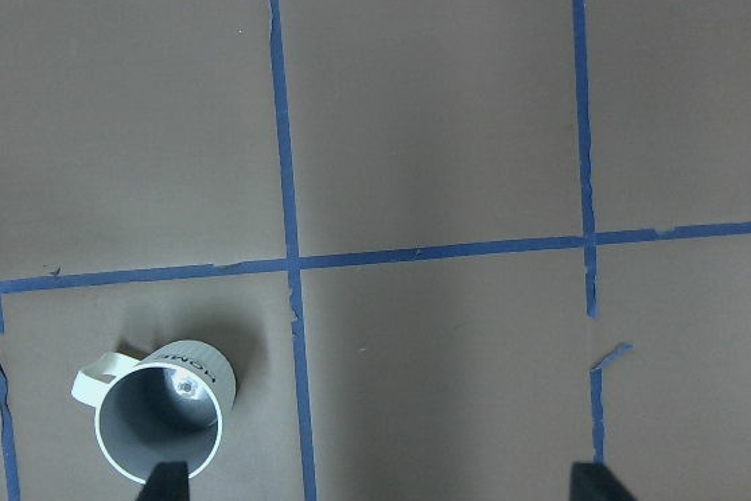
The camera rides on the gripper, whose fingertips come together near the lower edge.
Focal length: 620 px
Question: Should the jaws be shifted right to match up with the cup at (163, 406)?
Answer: nope

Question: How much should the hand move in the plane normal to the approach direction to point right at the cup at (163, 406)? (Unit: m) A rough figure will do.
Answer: left by 0.15, down by 0.10

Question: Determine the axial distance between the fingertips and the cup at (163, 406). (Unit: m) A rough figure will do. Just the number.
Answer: 0.33

